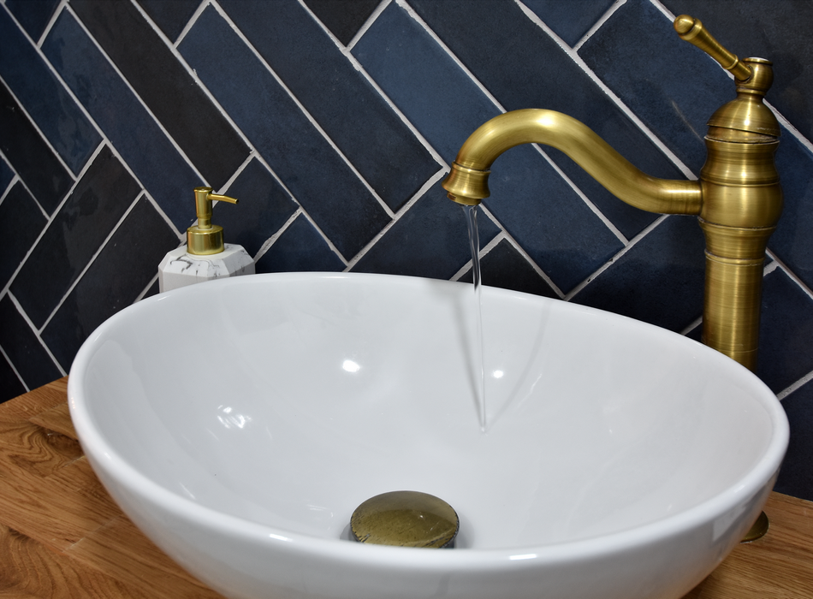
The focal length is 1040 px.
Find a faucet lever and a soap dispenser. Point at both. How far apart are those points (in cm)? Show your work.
Faucet lever: at (711, 46), depth ≈ 60.4 cm
Soap dispenser: at (204, 251), depth ≈ 83.5 cm
Difference in the image plane ≈ 35.7 cm
Depth difference = 83.5 - 60.4 = 23.1 cm
Distance = √(difference in the image plane² + depth difference²) = √(35.7² + 23.1²) = 42.5 cm
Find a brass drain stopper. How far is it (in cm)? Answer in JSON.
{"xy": [406, 520], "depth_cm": 63.3}
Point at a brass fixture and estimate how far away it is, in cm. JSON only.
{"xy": [712, 197], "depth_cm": 65.1}
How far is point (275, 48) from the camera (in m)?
0.860
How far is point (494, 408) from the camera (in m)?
0.725
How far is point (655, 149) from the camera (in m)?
0.740
